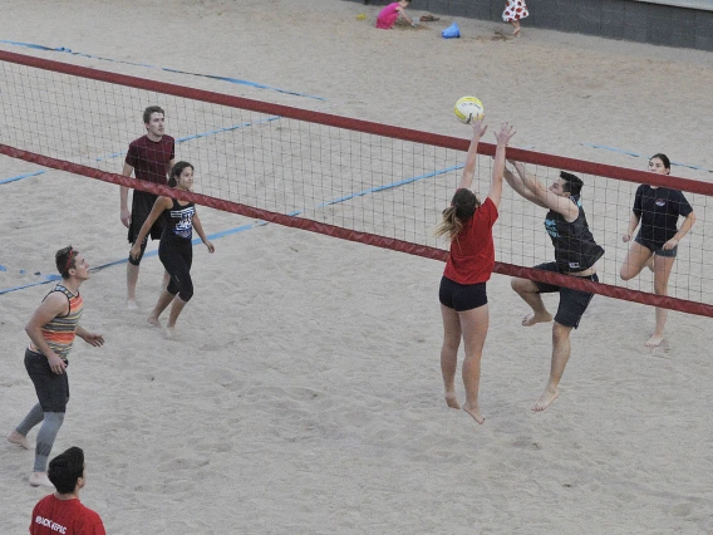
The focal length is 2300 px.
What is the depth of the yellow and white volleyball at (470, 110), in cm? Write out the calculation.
Opposite edges: (453, 110), (484, 110)
Real span ≈ 20.8 cm
Apparent span = 484 - 453 = 31 px
Depth = focal length * real span / apparent span = 2300 * 20.8 / 31 = 1543.2 cm
